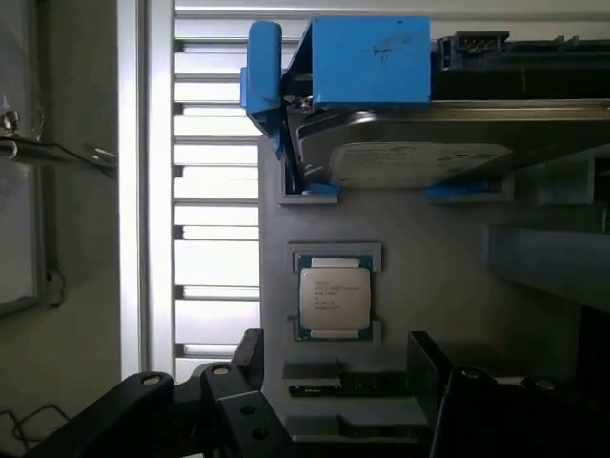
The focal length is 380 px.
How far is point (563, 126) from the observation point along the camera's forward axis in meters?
0.095

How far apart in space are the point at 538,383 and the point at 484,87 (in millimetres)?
75

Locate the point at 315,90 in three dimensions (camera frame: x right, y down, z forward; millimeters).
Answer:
(3, -31, 81)

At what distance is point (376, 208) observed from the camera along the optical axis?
0.770 feet

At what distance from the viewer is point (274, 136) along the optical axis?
107 mm

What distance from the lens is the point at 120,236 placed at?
246 mm

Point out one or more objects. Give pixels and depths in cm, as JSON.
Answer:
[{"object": "silver hard drive", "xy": [420, 157], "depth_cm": 13.7}, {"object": "cpu", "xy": [335, 298], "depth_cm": 22.5}]

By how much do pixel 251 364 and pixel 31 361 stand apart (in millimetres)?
1326

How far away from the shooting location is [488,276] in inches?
9.27

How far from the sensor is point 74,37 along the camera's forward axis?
1.026 m

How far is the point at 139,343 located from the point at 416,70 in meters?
0.241

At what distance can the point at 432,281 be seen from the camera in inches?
9.32

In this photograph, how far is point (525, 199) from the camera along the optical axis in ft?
0.762

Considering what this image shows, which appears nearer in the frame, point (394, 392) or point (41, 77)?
point (394, 392)

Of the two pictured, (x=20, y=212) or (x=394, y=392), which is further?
(x=20, y=212)

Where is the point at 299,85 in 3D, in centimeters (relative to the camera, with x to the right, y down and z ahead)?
(-0.1, -3.4, 8.6)

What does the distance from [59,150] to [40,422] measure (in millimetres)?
1096

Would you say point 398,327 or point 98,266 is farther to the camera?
point 98,266
